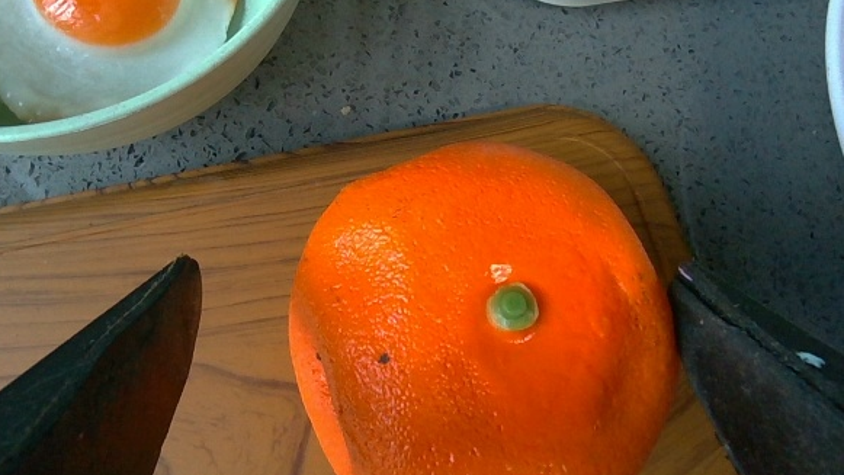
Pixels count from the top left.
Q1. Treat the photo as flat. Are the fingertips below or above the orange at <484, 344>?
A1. Above.

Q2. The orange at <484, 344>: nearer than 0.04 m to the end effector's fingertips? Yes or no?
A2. Yes.

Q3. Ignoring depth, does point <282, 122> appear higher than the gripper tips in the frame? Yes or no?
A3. Yes.

